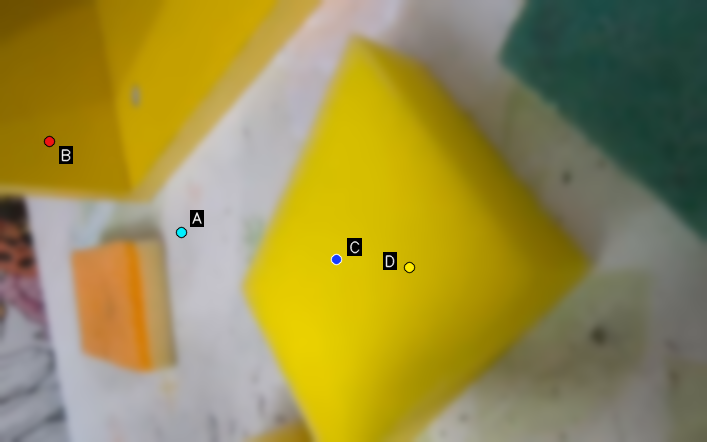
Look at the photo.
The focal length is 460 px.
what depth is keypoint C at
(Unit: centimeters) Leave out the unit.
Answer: 12.1
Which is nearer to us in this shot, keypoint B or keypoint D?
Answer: keypoint D
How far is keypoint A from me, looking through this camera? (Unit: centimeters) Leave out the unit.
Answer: 26.2
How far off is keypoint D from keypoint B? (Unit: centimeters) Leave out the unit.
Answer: 23.4
